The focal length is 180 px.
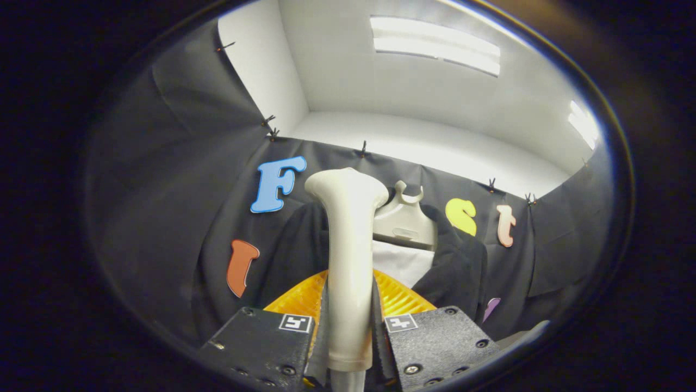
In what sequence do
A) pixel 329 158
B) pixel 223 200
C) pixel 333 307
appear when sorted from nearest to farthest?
1. pixel 333 307
2. pixel 223 200
3. pixel 329 158

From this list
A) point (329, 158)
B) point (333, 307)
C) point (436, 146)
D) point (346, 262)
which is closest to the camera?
point (333, 307)

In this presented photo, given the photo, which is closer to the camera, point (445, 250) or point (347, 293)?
point (347, 293)

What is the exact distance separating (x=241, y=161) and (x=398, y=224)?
0.868 meters

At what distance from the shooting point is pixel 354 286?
0.102 metres

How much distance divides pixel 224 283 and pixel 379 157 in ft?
3.459

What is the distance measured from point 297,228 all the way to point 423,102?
6.312 feet

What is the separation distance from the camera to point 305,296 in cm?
9.2

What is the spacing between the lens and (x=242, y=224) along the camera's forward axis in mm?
658

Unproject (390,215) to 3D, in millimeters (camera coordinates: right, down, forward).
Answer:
(65, 34, 300)

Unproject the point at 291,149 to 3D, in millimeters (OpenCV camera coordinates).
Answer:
(-362, -325, 947)

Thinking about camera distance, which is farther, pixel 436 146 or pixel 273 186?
pixel 436 146

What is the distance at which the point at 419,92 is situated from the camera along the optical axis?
1.385 metres

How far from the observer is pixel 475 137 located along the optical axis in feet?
4.964

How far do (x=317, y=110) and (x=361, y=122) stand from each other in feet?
2.254

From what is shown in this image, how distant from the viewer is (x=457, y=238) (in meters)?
0.242

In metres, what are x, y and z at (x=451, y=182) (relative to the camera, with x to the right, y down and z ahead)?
(0.527, -0.101, 0.836)

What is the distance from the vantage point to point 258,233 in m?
0.643

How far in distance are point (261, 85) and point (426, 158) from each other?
1611mm

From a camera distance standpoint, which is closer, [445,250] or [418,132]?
[445,250]

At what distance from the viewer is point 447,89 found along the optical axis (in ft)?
3.965

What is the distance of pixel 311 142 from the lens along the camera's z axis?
3.266ft

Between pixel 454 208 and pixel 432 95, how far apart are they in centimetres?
145.2
